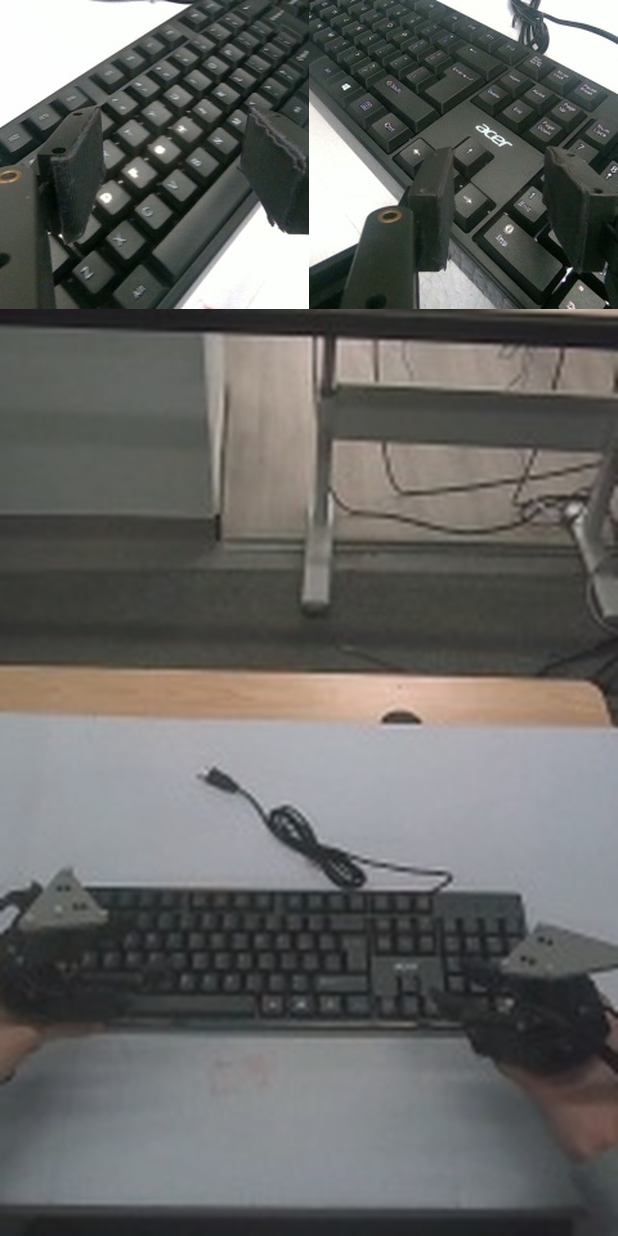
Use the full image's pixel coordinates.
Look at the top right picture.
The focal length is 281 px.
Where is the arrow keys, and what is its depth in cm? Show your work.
Pixel: (470, 155)
Edge pixels: (457, 170), (482, 145)
Size in the image = √((482 - 457)² + (170 - 145)²) = 35 px
True size ≈ 1.8 cm
Depth = focal length · true size / size in the image = 281 · 1.8 / 35 = 14.5 cm
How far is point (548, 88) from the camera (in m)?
0.171
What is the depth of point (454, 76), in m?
0.174
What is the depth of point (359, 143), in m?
0.163
